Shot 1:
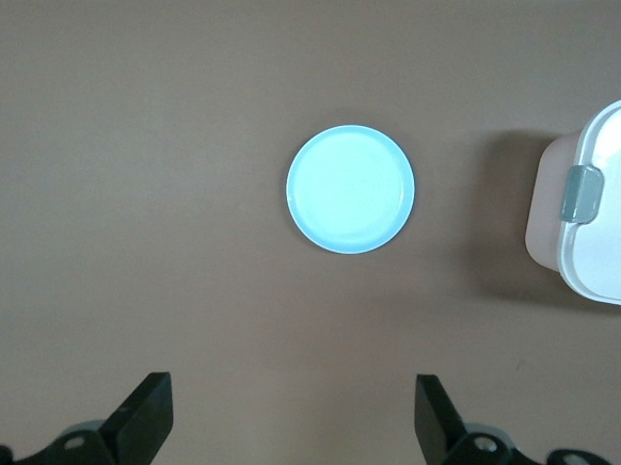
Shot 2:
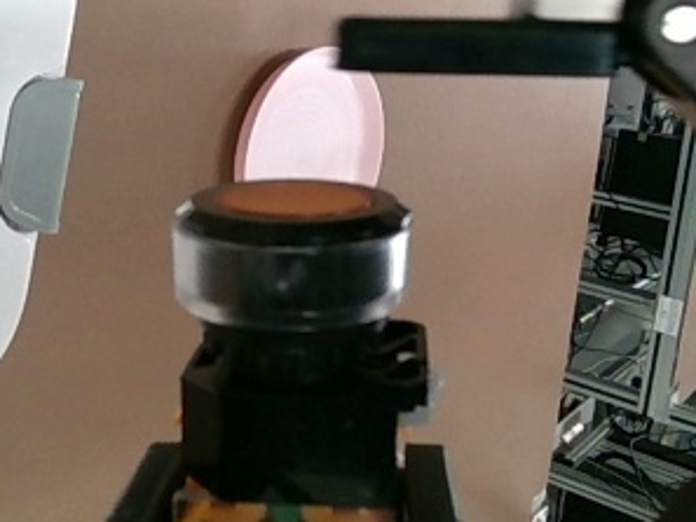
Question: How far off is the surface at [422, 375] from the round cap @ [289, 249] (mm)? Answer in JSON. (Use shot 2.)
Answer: {"value_mm": 29}

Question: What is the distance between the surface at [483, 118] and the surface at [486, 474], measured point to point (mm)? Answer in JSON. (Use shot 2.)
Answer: {"value_mm": 504}

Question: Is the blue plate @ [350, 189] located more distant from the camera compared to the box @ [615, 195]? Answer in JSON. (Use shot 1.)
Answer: {"value": true}

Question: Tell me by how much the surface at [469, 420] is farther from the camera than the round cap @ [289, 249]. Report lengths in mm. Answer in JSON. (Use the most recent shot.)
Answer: {"value_mm": 1031}

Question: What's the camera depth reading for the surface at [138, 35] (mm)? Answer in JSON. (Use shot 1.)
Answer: {"value_mm": 606}

